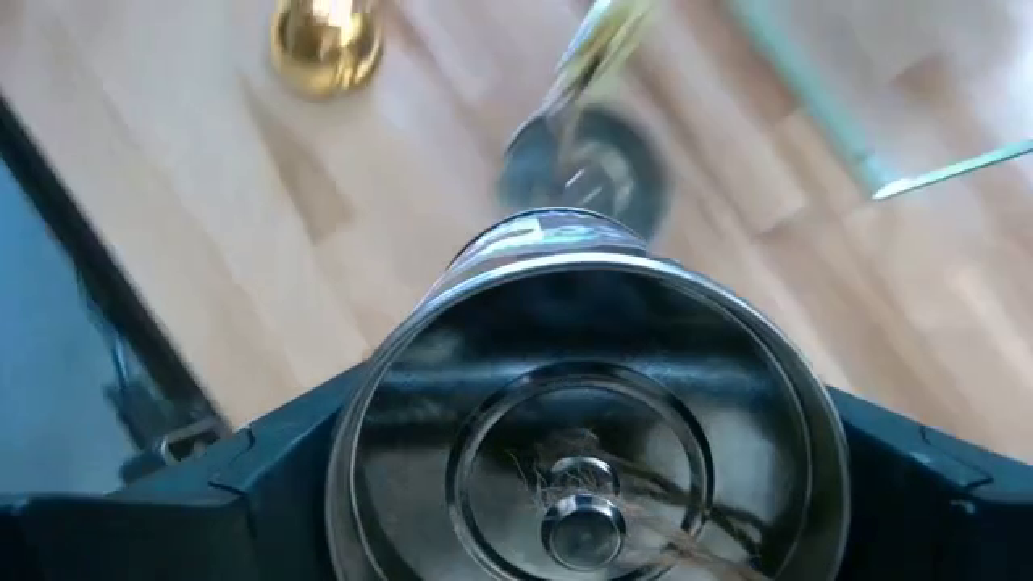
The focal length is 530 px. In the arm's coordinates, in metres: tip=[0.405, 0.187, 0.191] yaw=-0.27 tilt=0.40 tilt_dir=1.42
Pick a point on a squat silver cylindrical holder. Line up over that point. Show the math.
Squat silver cylindrical holder: at (589, 410)
Going straight down, the gripper lands at: (578, 378)
Gap right in the picture ≈ 0.000 m
Gap up in the picture ≈ 0.000 m
Picture right, in the arm's axes = (cos(yaw), sin(yaw)) = (cos(-0.27), sin(-0.27)) = (0.964, -0.267)
Picture up, in the arm's axes = (-sin(yaw), cos(yaw)) = (0.267, 0.964)
Move = gap right × picture right + gap up × picture up = 0.000 × (0.964, -0.267) + 0.000 × (0.267, 0.964) = (0.000, 0.000) m
Goal = tip + move = (0.405, 0.187) + (0.000, 0.000) = (0.405, 0.187) m
Distance to move = √(0.000² + 0.000²) = 0.000 m
Lined up to begin with (within 0.02 m)? 0.000 < 0.02, so yes
